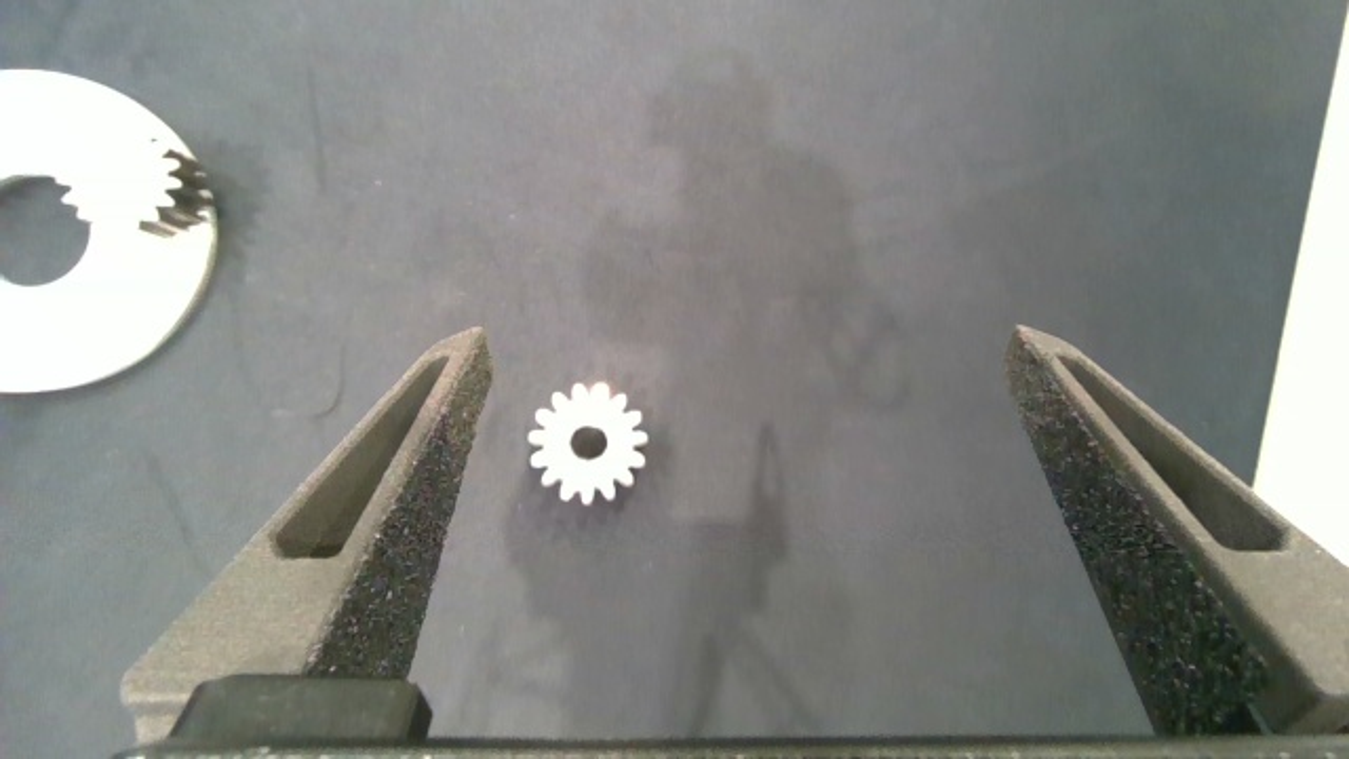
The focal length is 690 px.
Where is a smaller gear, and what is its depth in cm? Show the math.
Location: (587, 439)
Endpoints: (587, 388), (587, 504)
Span in the image = 504 - 388 = 116 px
True span ≈ 4.9 cm
Distance from the camera = focal length * true span / span in the image = 690 * 4.9 / 116 = 29.1 cm
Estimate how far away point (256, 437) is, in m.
0.304
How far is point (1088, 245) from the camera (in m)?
0.359
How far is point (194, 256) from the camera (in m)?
0.301
